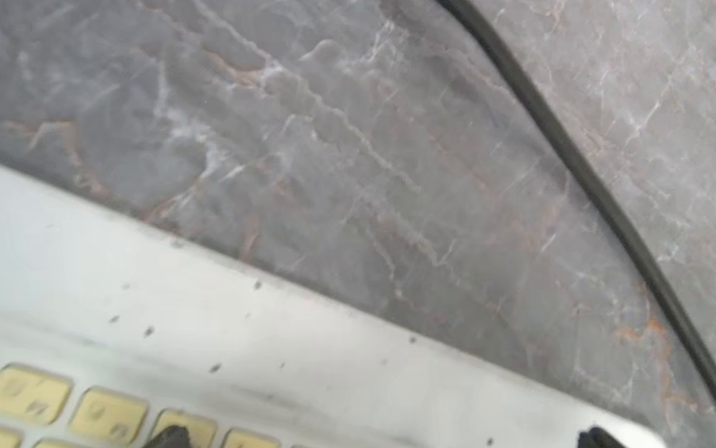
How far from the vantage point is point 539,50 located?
0.16 meters

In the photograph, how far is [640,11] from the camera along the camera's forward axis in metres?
0.18

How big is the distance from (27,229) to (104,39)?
50mm

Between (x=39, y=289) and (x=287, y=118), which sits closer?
(x=39, y=289)

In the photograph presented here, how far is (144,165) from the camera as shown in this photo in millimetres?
110

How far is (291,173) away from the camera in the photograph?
0.12m

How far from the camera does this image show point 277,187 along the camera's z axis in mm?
119

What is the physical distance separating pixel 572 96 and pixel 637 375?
0.11 meters

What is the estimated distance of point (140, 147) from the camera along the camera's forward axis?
0.11 m

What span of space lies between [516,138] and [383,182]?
0.06 m

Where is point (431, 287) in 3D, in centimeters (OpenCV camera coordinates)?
(2.4, 1.9, 13.0)

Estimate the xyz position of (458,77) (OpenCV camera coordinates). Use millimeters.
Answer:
(37, -50, 144)

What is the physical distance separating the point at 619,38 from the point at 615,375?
0.14 metres

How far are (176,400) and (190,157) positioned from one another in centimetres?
5.9

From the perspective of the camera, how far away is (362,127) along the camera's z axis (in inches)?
5.10

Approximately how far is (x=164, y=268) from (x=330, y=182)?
1.96 inches

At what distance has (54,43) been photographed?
10.8cm

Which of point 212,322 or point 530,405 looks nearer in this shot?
point 212,322

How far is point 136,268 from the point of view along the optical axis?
0.10 meters

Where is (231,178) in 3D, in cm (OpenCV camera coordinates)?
(-3.5, -1.2, 11.6)
